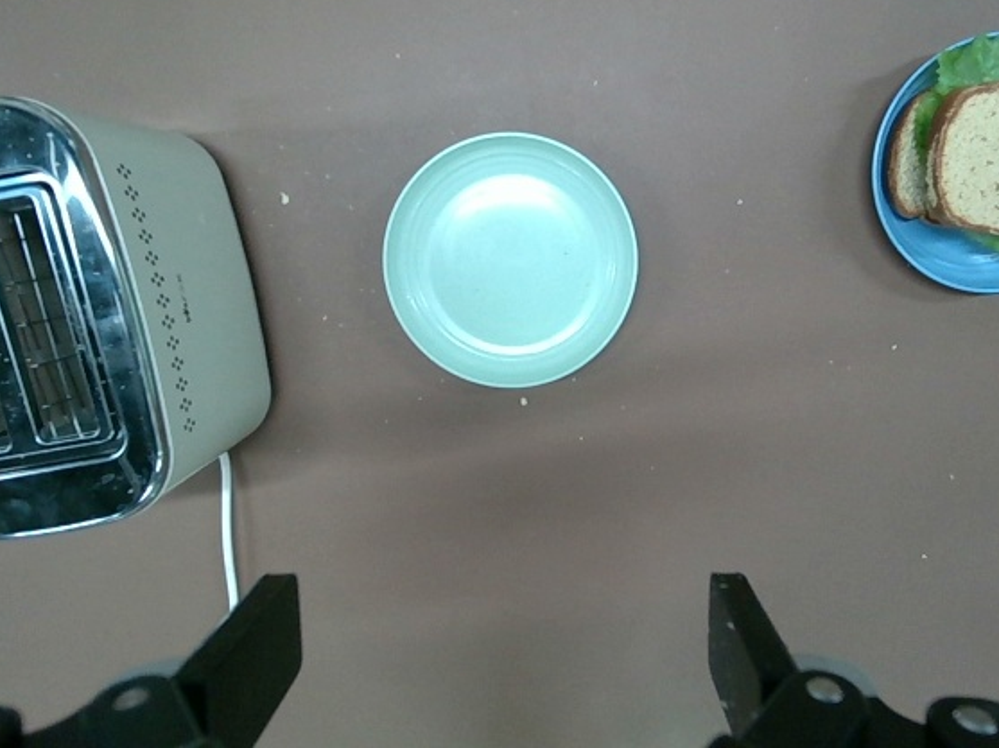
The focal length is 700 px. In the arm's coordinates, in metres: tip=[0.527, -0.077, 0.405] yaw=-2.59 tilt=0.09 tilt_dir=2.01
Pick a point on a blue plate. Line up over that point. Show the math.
Blue plate: at (512, 241)
Where the gripper would land: (544, 311)
Gap right in the picture ≈ -0.025 m
Gap up in the picture ≈ 0.057 m
Picture right, in the arm's axes = (cos(yaw), sin(yaw)) = (cos(-2.59), sin(-2.59)) = (-0.852, -0.524)
Picture up, in the arm's axes = (-sin(yaw), cos(yaw)) = (0.524, -0.852)
Move = gap right × picture right + gap up × picture up = -0.025 × (-0.852, -0.524) + 0.057 × (0.524, -0.852) = (0.051, -0.035) m
Goal = tip + move = (0.527, -0.077) + (0.051, -0.035) = (0.578, -0.112) m
Length of the move = √(0.051² + (-0.035)²) = 0.062 m
Lined up to begin with (within 0.02 m)? 0.062 ≥ 0.02, so no
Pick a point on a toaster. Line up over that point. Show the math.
Toaster: at (121, 372)
Where the gripper would land: (544, 311)
Gap right in the picture ≈ -0.237 m
Gap up in the picture ≈ -0.002 m
Picture right, in the arm's axes = (cos(yaw), sin(yaw)) = (cos(-2.59), sin(-2.59)) = (-0.852, -0.524)
Picture up, in the arm's axes = (-sin(yaw), cos(yaw)) = (0.524, -0.852)
Move = gap right × picture right + gap up × picture up = -0.237 × (-0.852, -0.524) + (-0.002) × (0.524, -0.852) = (0.201, 0.126) m
Goal = tip + move = (0.527, -0.077) + (0.201, 0.126) = (0.728, 0.049) m
Length of the move = √(0.201² + 0.126²) = 0.237 m
Lined up to begin with (within 0.02 m)? 0.237 ≥ 0.02, so no
